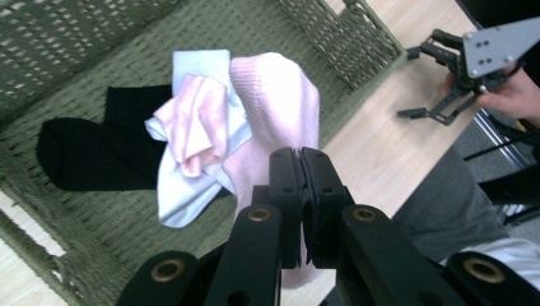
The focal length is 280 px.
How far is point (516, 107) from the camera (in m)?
0.372
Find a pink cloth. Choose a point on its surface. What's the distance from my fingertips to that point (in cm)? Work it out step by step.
Where the fingertips would meet: at (293, 171), depth ≈ 11.4 cm
Pink cloth: at (191, 115), depth ≈ 29.0 cm
Ahead = object depth − fingertip depth = 29.0 − 11.4 = 17.6 cm
Right of the fingertips ≈ -9.2 cm
Down from the fingertips ≈ -4.7 cm
Distance = √(ahead² + right² + down²) = √(17.6² + (-9.2)² + (-4.7)²) = 20.4 cm
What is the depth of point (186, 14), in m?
0.356
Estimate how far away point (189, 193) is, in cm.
30.6
